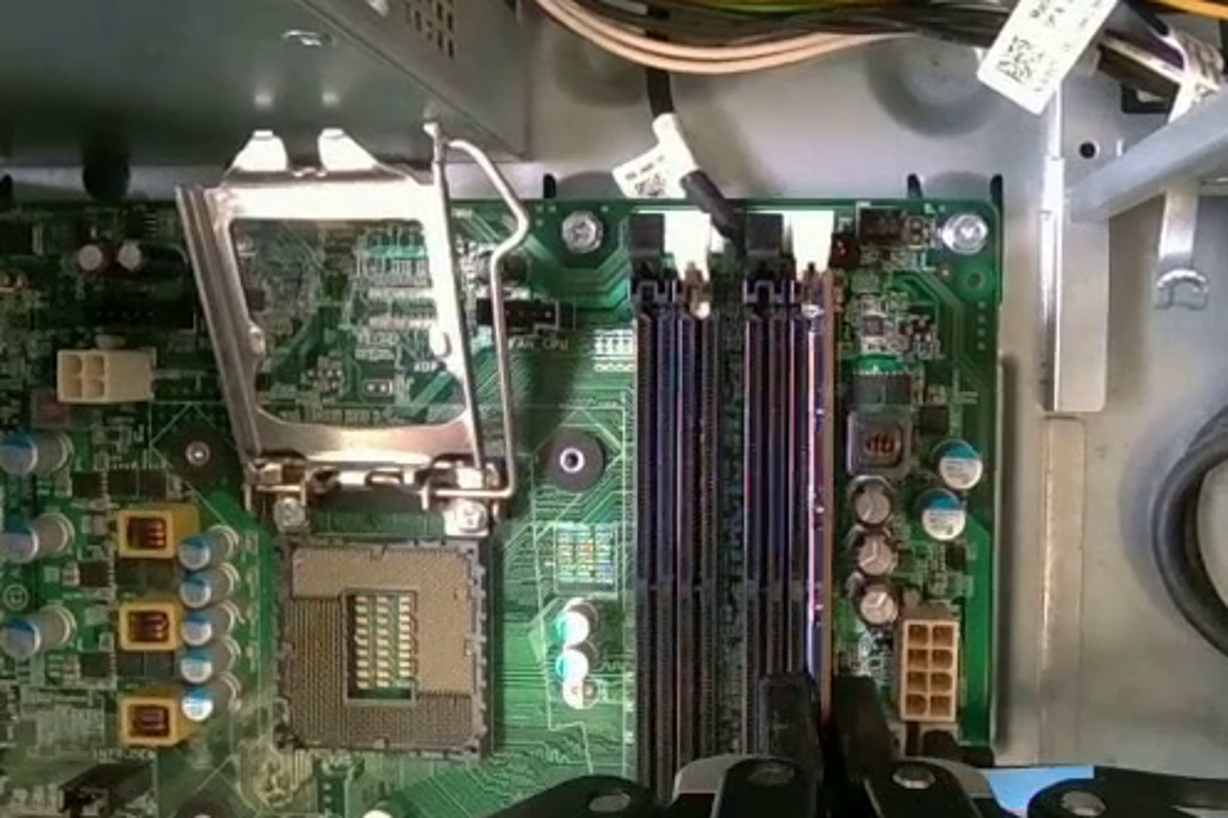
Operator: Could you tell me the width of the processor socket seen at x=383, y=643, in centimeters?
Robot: 4.0 cm.
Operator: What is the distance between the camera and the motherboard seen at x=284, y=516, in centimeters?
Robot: 19.0 cm.
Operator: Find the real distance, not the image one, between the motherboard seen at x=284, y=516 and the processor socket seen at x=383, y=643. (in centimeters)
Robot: 3.1 cm.
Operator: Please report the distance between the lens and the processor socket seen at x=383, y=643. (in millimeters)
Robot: 191 mm.
